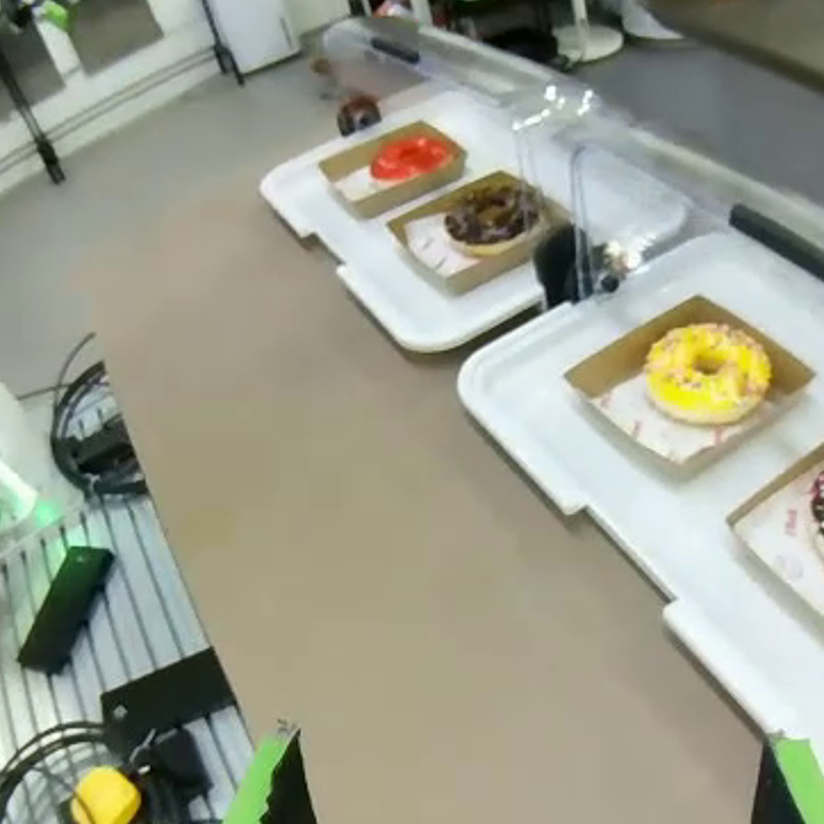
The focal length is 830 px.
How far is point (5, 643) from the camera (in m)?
0.797
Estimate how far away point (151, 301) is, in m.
0.856
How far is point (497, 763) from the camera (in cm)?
47.9
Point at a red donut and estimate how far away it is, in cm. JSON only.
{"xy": [404, 158], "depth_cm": 86.5}
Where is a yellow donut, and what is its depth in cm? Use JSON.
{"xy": [706, 372], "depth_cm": 61.2}
